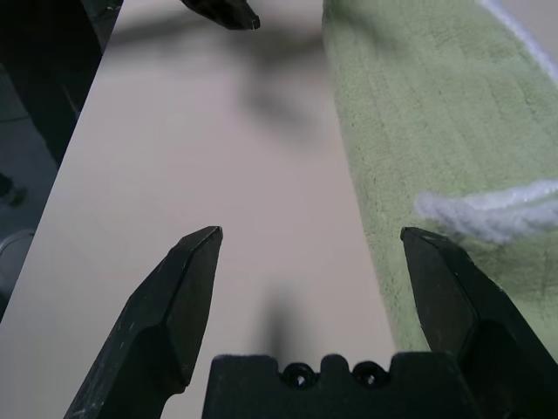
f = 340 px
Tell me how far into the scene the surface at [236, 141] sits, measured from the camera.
221 millimetres
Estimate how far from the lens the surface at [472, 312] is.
79 millimetres
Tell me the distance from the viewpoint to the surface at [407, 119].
200 millimetres
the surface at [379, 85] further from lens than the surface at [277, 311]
yes
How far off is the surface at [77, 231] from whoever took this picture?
205 millimetres
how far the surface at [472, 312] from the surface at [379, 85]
177 millimetres
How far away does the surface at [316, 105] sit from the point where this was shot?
225 millimetres
